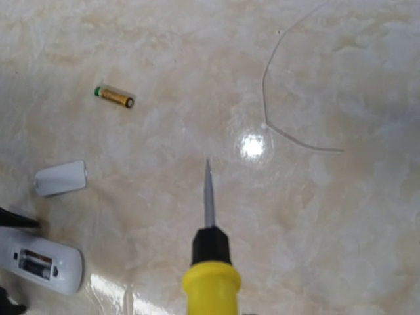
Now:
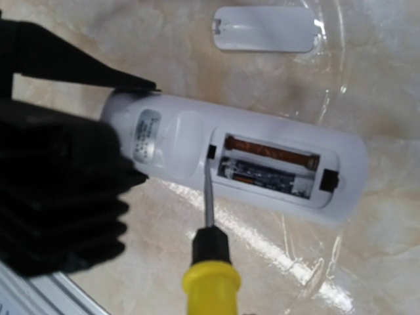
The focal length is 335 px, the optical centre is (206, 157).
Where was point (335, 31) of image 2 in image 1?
[95, 171]
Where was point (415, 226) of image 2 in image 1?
[169, 286]
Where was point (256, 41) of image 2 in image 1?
[57, 187]
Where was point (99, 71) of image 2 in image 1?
moved
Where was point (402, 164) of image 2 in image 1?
[147, 245]
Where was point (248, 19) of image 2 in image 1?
[51, 175]
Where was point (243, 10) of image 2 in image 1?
[48, 170]
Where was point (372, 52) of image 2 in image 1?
[116, 178]
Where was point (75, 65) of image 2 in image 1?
out of view
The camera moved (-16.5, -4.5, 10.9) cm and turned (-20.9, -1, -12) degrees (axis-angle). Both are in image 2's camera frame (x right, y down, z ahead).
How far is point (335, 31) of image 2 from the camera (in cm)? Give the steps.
In image 1: (95, 171)
Lens distortion: too large to triangulate
Depth ≈ 18.3 cm
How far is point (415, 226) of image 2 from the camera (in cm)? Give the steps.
In image 1: (169, 286)
Lens distortion: too large to triangulate
Depth ≈ 18.2 cm
